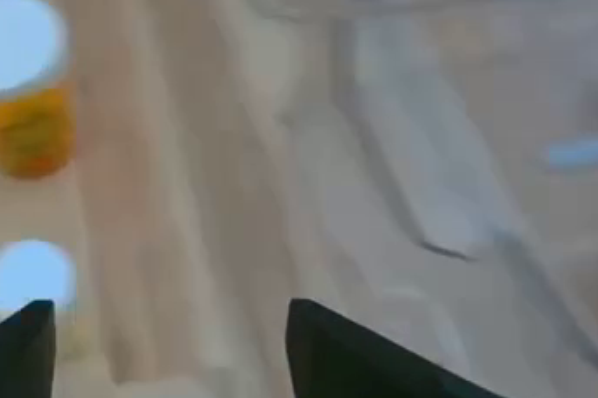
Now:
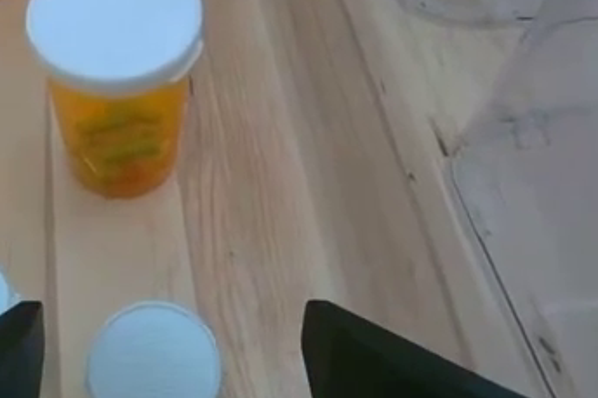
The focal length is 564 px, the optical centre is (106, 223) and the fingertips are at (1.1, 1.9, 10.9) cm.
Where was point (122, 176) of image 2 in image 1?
[31, 162]
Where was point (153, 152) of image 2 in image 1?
[54, 140]
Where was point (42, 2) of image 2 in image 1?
out of view
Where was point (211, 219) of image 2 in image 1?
[103, 189]
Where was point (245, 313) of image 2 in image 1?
[129, 256]
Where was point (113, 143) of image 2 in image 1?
[21, 136]
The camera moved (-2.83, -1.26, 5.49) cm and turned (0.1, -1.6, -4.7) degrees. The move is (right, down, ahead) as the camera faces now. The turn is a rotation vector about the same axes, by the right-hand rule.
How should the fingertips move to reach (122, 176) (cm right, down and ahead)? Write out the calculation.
Match in image 1: (31, 162)
Lens distortion: small
With the camera's turn undone = (31, 162) rotated by (-0.1, 1.6, 4.7) degrees = (52, 158)
Disparity in x = 52 - 122 = -70 px
Pixels from centre = 52 - 106 = -54 px
Depth = (focal length · move right - pixels from centre · move ahead) / disparity = (564 · (-2.83) - (-54) · 5.49) / (-70) = (-1596.12 - (-296.46)) / (-70) = -1299.66 / (-70) = 18.6 cm
Right of the camera = (x - centre x) · depth / focal length = (122 - 106) · 18.6 / 564 = 0.5 cm
Down from the camera = (y - centre y) · depth / focal length = (176 - 223) · 18.6 / 564 = -1.6 cm
From the fingertips = (right, down, depth) - fingertips = (0.5, -1.6, 18.6) - (1.1, 1.9, 10.9) = (-0.6, -3.5, 7.7) cm
Would closing now pinch that exact spot? no
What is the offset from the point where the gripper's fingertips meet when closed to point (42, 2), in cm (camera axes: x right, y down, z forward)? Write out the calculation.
Match in image 1: out of view, so can't triangulate
Estimated depth ≈ 14.6 cm
Right of the camera = (x - centre x) · depth / focal length = (42 - 106) · 14.6 / 564 = -1.7 cm
Down from the camera = (y - centre y) · depth / focal length = (2 - 223) · 14.6 / 564 = -5.7 cm
From the fingertips = (right, down, depth) - fingertips = (-1.7, -5.7, 14.6) - (1.1, 1.9, 10.9) = (-2.8, -7.6, 3.7) cm
Would closing now pinch that exact spot? no
